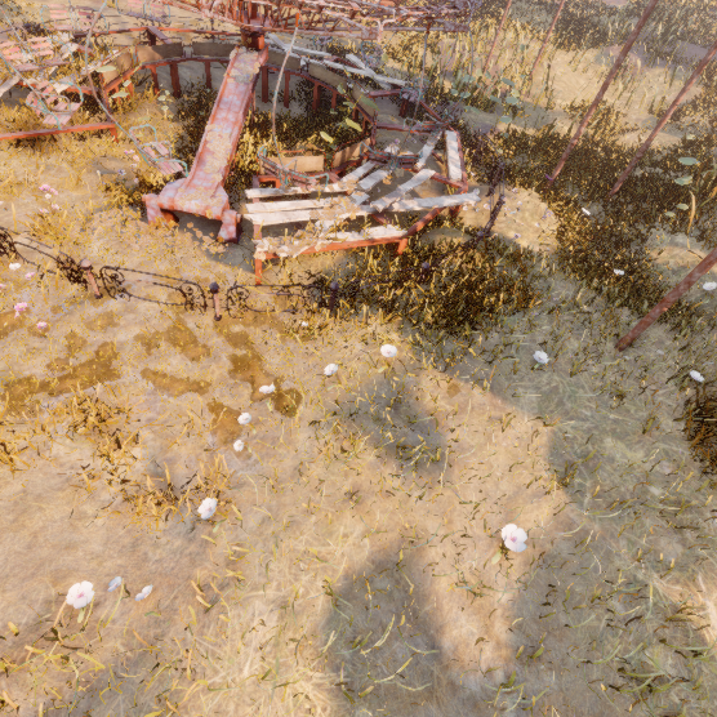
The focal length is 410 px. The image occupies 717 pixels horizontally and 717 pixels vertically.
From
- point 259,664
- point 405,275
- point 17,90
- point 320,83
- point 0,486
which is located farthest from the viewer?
point 320,83

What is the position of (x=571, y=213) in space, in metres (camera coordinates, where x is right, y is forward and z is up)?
(6.41, 12.45, 4.36)

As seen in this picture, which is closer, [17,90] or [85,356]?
[85,356]

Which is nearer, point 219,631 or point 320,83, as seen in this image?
point 219,631

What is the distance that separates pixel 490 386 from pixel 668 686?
13.4ft

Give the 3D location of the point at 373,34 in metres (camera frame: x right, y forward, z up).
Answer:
(0.23, 6.51, 5.10)

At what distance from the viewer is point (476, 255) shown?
9226 mm

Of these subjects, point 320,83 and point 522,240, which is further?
point 320,83

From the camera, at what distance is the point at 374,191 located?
39.2ft

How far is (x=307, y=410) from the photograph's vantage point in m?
6.27

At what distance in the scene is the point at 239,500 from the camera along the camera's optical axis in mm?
5417

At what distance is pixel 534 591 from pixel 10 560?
20.2 feet

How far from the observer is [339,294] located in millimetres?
8022

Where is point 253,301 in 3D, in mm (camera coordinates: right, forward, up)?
(-1950, 7648, 1066)

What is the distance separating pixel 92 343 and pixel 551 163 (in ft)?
51.7

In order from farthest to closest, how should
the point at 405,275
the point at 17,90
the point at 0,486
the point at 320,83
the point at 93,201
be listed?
the point at 320,83, the point at 17,90, the point at 93,201, the point at 405,275, the point at 0,486

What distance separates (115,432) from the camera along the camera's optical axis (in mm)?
5479

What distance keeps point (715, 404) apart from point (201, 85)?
50.3 feet

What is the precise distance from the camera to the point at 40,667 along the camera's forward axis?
391 cm

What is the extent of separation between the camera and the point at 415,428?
20.7 ft

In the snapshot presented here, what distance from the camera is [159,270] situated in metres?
7.60

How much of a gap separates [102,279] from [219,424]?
314 centimetres

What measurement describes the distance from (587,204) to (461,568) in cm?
1238
